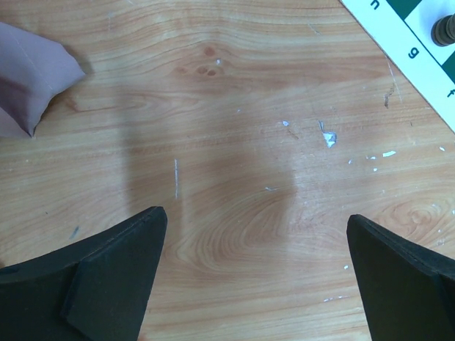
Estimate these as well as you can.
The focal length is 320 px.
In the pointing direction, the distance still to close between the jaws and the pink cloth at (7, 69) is 47 mm.
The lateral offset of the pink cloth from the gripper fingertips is 114 mm to the left.
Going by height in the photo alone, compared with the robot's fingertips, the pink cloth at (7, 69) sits higher.
